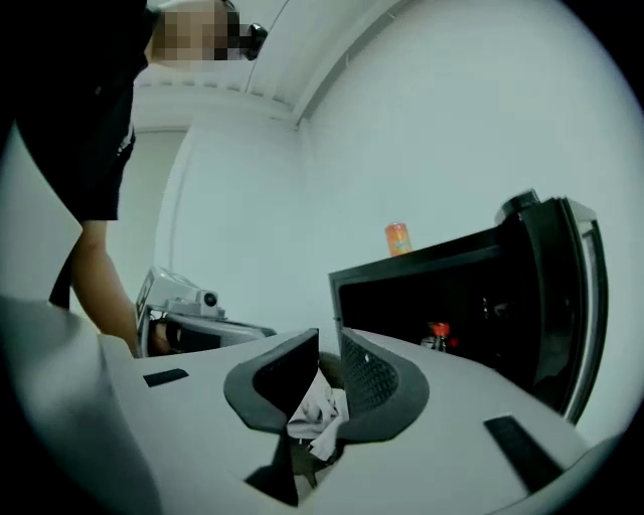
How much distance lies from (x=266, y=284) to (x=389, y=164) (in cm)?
90.8

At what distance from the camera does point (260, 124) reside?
105.9 cm

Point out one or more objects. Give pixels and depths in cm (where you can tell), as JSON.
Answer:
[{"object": "fridge", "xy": [423, 267], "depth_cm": 18.7}, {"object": "grey cloth", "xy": [318, 412]}]

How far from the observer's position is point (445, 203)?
1.446ft

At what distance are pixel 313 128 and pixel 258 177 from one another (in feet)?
2.435

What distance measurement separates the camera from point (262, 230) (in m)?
0.901

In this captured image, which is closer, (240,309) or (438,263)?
(438,263)

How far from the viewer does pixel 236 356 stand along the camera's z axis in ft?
0.197

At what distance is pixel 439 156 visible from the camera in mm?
434

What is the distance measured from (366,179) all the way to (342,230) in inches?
12.08

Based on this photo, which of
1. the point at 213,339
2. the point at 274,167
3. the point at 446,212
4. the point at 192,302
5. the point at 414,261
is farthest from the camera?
the point at 274,167

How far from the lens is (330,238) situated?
0.926 metres

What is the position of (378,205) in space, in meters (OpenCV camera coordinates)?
(0.255, -0.232, 0.673)

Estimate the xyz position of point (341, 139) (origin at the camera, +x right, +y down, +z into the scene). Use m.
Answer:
(0.115, -0.780, 0.875)

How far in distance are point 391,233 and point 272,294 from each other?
732mm

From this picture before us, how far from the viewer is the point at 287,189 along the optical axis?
105.4 centimetres

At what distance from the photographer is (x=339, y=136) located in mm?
888

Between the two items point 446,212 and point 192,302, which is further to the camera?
point 446,212
